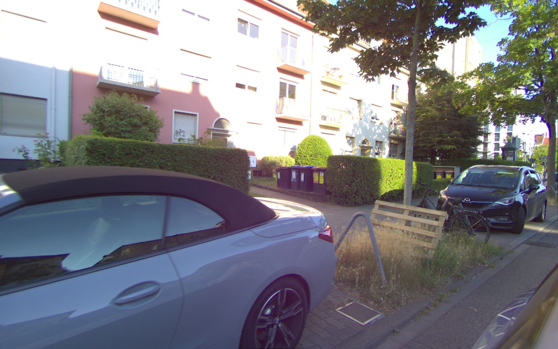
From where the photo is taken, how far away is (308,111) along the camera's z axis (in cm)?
1841

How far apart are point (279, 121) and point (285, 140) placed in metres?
1.29

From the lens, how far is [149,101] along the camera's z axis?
43.0ft

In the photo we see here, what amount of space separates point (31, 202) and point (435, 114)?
27912 millimetres

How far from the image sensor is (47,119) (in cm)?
1084

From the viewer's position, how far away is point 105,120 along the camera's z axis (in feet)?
32.7

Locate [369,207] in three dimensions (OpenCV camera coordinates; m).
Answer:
(3.23, 1.19, 9.85)

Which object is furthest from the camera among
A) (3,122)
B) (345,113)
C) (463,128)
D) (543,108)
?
(463,128)

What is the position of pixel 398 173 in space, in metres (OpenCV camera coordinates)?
(5.01, 0.08, 11.70)

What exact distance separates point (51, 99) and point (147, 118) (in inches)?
155

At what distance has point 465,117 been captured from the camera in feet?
76.8

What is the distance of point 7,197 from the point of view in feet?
4.35

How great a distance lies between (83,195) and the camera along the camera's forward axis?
153 centimetres

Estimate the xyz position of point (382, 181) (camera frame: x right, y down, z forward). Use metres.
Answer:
(4.11, 0.38, 11.06)

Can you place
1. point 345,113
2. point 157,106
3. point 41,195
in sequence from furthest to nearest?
1. point 345,113
2. point 157,106
3. point 41,195

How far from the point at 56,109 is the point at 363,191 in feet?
39.0

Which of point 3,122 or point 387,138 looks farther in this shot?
point 387,138

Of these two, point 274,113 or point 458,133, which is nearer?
point 274,113

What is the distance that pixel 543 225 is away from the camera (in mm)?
7782

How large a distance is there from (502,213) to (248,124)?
1261 cm

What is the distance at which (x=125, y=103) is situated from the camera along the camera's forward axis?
32.9 feet

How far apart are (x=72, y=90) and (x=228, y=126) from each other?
23.2 feet

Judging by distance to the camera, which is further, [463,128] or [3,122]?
[463,128]
